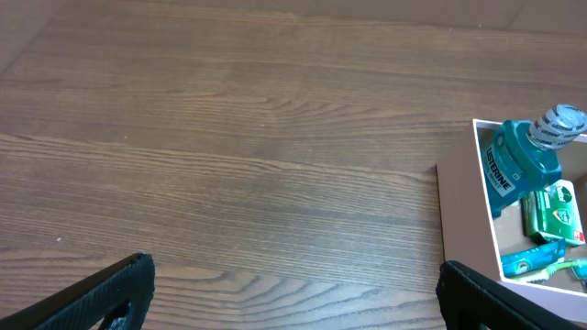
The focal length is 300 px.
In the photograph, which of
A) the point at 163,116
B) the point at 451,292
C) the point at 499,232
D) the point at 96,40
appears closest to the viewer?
the point at 451,292

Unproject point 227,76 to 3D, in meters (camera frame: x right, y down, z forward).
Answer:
(-0.118, -0.156, 0.520)

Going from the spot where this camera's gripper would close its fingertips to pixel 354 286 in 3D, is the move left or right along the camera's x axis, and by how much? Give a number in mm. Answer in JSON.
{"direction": "right", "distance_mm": 70}

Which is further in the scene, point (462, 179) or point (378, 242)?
point (378, 242)

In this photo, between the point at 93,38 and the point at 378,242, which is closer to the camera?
the point at 378,242

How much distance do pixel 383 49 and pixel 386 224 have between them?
0.356m

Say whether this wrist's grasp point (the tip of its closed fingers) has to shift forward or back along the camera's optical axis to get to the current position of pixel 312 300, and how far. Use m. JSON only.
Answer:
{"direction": "forward", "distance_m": 0.241}

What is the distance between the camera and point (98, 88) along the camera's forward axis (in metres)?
0.498

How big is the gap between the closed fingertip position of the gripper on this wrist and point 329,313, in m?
0.271

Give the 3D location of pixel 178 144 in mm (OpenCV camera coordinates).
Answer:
(-173, -32, 443)

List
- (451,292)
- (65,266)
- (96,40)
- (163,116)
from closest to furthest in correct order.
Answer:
(451,292), (65,266), (163,116), (96,40)

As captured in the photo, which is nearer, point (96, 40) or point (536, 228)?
point (536, 228)

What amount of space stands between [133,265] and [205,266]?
290 millimetres

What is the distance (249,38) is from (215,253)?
412 millimetres

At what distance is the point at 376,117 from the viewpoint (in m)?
0.480

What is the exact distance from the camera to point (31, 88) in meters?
0.494

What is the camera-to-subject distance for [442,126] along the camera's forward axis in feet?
1.553

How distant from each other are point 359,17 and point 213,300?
1.926 feet

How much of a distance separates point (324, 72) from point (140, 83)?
1.041 feet

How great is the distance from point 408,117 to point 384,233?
20.5 centimetres

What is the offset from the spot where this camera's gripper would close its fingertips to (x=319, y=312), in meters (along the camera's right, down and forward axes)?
(0.029, 0.129, 0.235)

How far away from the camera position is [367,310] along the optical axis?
332mm

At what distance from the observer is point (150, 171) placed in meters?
0.417

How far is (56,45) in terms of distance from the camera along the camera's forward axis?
552 mm

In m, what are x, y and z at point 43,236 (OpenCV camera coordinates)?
(-0.312, 0.087, 0.366)

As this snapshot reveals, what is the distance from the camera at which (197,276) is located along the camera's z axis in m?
0.346

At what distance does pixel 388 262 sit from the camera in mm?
360
